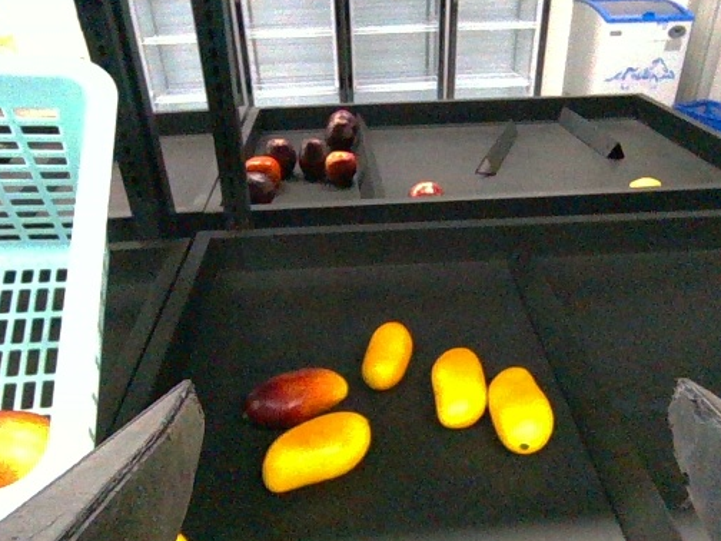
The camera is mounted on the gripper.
depth from camera for pixel (421, 402)
(Unit: centimetres)
Answer:
70.7 centimetres
Pixel (299, 417) from pixel (485, 347), distance? (Unit: centimetres)
Answer:
28.0 centimetres
At what distance from the camera does pixel (299, 417) appear? (Unit: centimetres)
Answer:
65.6 centimetres
what is distance of pixel (76, 460) to the camera
(Unit: centimetres)
Answer:
30.0 centimetres
Which is at a greater distance from the camera, pixel (372, 392) or pixel (17, 242)?
Answer:
Pixel (372, 392)
What's the camera's distance to pixel (512, 325)? (Unit: centimetres)
Answer:
81.4 centimetres
What depth does the camera see pixel (485, 347) at? (Unit: centimetres)
Answer:
78.2 centimetres
Roughly how far is pixel (512, 325) from pixel (76, 460) in the actual scene? (Unit: centimetres)
Answer:
63.3 centimetres
